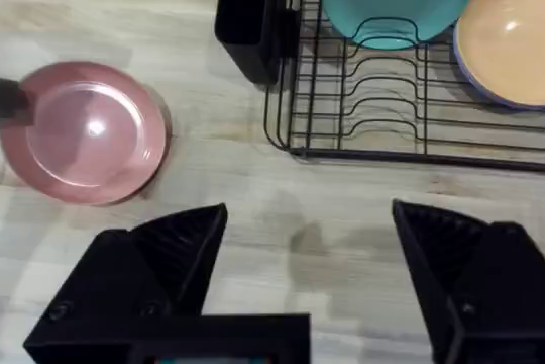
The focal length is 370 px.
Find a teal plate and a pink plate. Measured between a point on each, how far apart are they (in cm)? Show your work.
Teal plate: pixel (386, 24), depth ≈ 49.2 cm
Pink plate: pixel (83, 146), depth ≈ 49.3 cm
Difference across the image ≈ 43.5 cm
Depth difference = 49.3 − 49.2 = 0.1 cm
Distance = √(difference across the image² + depth difference²) = √(43.5² + 0.1²) = 43.5 cm
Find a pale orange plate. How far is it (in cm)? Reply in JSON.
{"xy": [532, 44], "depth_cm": 47.2}
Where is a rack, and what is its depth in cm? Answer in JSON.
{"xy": [365, 104], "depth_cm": 49.8}
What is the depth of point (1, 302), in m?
0.47
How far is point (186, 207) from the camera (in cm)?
48.1
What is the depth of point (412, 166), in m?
0.48
